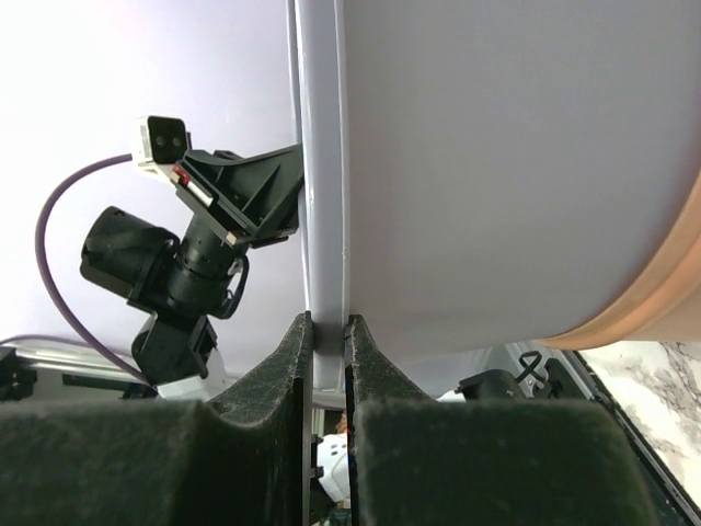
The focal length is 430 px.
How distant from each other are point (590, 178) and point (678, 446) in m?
0.392

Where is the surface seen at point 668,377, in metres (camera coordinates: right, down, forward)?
(0.310, 0.110, 0.417)

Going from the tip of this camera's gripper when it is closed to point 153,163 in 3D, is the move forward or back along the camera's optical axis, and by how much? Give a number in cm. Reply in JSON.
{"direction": "forward", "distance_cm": 21.7}

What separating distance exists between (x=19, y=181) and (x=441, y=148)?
73.6cm

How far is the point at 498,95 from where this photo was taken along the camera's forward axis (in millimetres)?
126

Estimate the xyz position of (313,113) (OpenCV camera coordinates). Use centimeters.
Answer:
(-1.0, -3.8, 10.8)

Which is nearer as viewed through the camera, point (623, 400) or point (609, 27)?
point (609, 27)

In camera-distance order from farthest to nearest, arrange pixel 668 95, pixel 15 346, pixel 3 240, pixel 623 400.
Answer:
pixel 15 346 > pixel 3 240 > pixel 623 400 > pixel 668 95

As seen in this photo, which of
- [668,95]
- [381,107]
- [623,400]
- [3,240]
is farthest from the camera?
[3,240]

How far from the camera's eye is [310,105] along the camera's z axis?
0.108 meters

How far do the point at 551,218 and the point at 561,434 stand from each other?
0.423ft

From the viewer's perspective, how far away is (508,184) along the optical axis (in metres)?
0.137

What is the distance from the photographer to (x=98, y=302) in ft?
2.375

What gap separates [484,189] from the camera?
0.446 ft

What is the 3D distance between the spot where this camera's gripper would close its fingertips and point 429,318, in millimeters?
36

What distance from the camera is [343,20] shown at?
4.14 inches

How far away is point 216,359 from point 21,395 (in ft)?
1.728

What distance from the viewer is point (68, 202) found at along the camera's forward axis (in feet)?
2.133

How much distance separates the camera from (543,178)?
139mm

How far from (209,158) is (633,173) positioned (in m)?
0.308

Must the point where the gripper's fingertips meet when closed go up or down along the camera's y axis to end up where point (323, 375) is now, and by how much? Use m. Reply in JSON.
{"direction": "down", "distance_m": 0.019}

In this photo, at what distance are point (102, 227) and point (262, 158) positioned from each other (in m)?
0.160

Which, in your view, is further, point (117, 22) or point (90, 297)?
point (90, 297)

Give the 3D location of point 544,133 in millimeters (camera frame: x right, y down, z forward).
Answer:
(60, -42, 134)

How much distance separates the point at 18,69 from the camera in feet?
1.863

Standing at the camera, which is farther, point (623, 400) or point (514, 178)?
point (623, 400)

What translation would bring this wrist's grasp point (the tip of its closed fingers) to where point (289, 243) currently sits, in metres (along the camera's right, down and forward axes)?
(-0.096, -0.055, 0.533)
